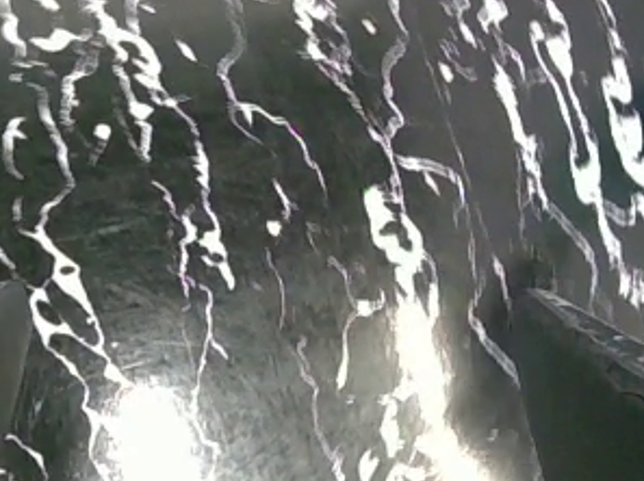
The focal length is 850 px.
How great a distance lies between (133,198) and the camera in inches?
14.81

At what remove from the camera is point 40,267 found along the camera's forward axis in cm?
35.4

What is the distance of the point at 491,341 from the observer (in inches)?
16.94

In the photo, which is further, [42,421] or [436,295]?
[436,295]

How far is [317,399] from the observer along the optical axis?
1.275 ft

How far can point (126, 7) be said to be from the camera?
39.5 centimetres

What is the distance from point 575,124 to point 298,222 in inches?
7.24

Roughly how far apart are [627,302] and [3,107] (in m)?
0.337

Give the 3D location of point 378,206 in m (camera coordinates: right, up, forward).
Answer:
(0.028, 0.017, 0.423)

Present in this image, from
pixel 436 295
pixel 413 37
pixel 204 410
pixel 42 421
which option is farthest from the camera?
pixel 413 37

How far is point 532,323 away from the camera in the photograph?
147mm

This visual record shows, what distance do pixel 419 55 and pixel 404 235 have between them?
102mm

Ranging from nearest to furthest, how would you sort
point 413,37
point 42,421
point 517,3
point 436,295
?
point 42,421, point 436,295, point 413,37, point 517,3

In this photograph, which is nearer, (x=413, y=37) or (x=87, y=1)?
(x=87, y=1)

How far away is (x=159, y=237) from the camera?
0.377 metres

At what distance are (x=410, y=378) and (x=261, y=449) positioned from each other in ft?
0.268

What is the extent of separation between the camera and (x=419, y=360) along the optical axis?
41.3 centimetres

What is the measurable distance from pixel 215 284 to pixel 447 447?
0.135 meters

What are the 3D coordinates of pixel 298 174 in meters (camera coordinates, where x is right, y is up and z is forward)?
(-0.012, 0.032, 0.410)

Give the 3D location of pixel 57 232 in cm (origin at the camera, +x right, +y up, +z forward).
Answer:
(-11.4, 0.3, 36.0)

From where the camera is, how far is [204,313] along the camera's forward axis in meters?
0.377

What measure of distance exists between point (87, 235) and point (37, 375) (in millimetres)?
63

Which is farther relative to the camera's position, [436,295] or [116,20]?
[436,295]
